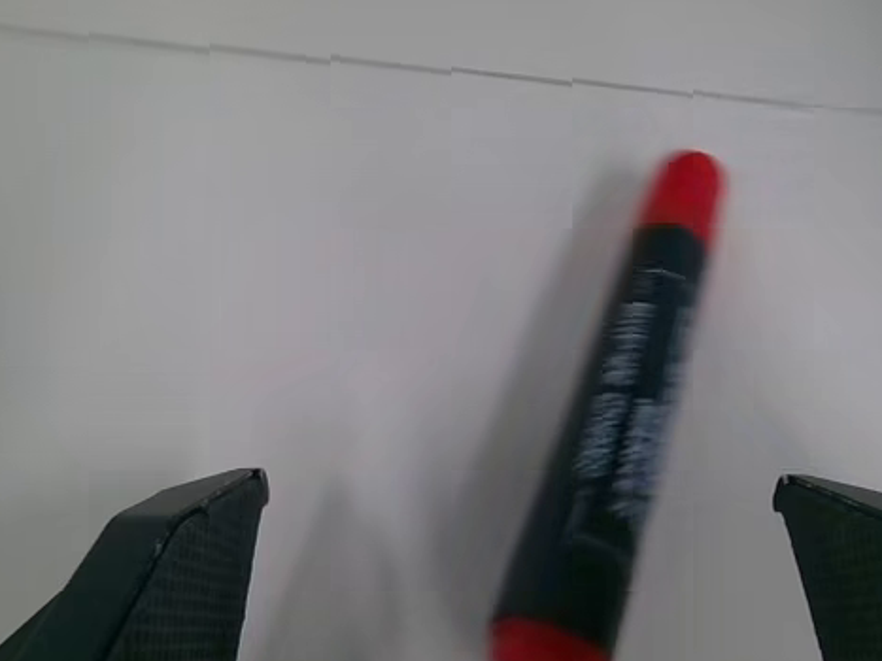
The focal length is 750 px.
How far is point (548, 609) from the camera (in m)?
0.115
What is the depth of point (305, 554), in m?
0.130
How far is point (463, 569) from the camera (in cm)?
13.3
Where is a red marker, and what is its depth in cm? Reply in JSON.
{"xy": [558, 614], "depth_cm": 11.4}
